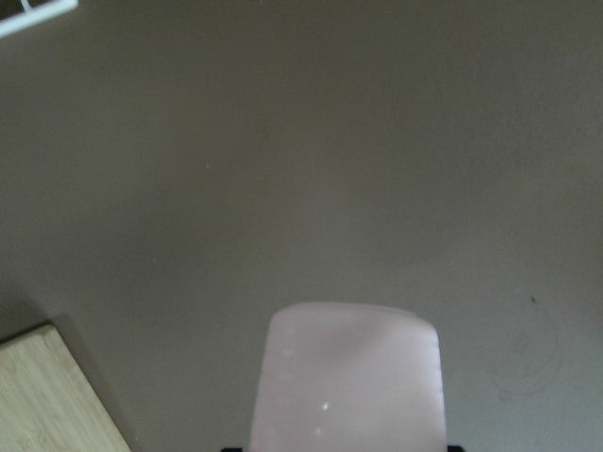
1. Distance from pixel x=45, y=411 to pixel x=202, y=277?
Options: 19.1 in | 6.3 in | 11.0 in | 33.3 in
6.3 in
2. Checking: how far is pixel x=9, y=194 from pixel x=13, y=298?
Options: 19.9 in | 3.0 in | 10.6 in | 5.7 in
3.0 in
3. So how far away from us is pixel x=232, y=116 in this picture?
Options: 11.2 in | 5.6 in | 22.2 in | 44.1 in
11.2 in
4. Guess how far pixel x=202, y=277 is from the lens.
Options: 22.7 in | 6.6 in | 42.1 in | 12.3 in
12.3 in
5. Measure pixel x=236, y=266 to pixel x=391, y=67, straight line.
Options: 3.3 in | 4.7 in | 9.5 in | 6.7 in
6.7 in
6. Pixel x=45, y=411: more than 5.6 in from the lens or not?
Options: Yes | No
Yes
